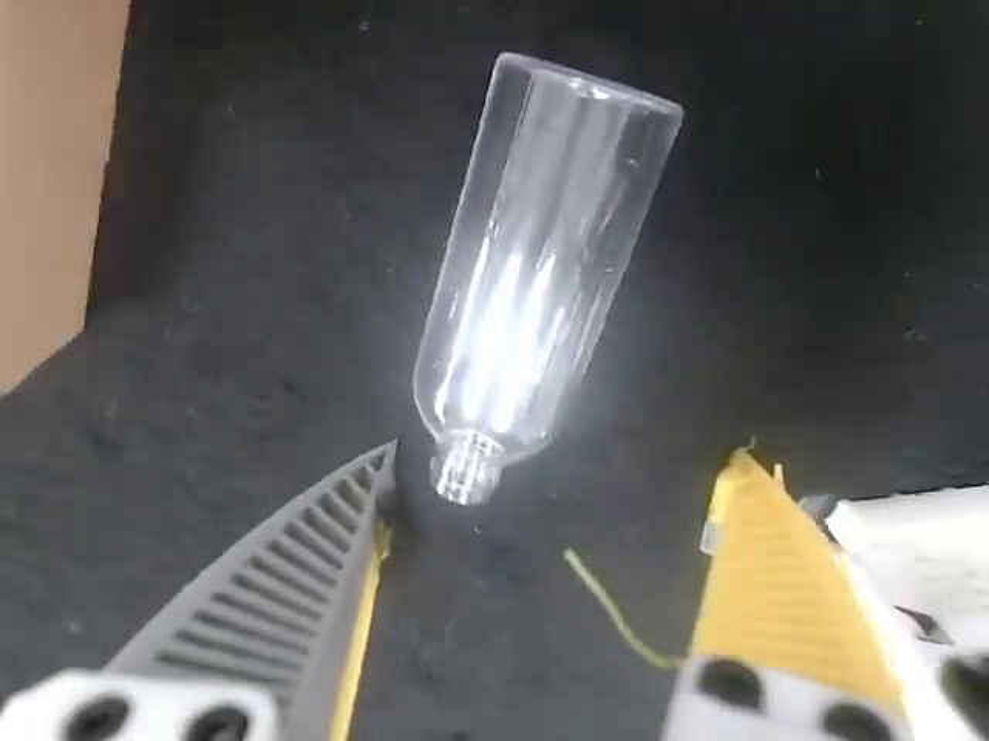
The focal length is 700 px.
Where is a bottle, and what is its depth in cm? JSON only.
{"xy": [540, 264], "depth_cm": 16.8}
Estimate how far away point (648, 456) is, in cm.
22.1
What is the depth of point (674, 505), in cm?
22.8
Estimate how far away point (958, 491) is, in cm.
21.9
